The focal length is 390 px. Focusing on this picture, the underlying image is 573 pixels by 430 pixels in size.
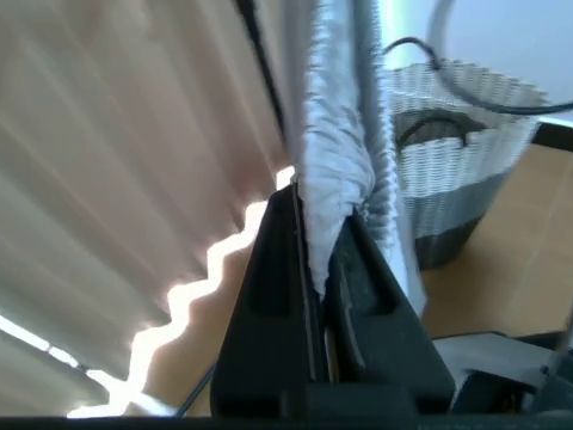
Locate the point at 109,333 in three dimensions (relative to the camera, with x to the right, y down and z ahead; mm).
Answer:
(-459, 307, 977)

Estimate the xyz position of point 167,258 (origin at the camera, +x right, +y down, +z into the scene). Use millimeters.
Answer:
(-324, 118, 1038)

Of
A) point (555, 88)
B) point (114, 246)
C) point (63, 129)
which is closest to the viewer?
point (63, 129)

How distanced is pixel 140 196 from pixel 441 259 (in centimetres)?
79.6

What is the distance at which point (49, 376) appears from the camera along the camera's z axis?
33.75 inches

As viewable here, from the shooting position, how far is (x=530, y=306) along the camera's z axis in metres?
0.973

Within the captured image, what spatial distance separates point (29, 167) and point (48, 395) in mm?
553

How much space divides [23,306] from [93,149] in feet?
1.158

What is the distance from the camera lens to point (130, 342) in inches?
41.12

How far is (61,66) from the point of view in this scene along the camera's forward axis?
68.1 centimetres

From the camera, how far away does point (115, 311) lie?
966mm

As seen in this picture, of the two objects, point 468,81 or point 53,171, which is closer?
point 53,171

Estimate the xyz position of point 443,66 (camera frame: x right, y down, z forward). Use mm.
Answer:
(389, -370, 961)

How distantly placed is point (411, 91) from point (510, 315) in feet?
2.049

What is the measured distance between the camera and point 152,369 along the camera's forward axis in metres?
1.083

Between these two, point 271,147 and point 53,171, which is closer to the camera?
point 53,171

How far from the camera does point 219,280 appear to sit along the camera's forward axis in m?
1.225

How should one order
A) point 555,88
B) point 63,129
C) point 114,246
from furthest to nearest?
1. point 555,88
2. point 114,246
3. point 63,129

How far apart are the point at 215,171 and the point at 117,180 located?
0.302 metres

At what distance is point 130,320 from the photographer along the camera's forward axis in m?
1.013

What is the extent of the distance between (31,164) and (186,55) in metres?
0.410

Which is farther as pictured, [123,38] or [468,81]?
[468,81]

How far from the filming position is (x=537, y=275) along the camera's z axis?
1.017m
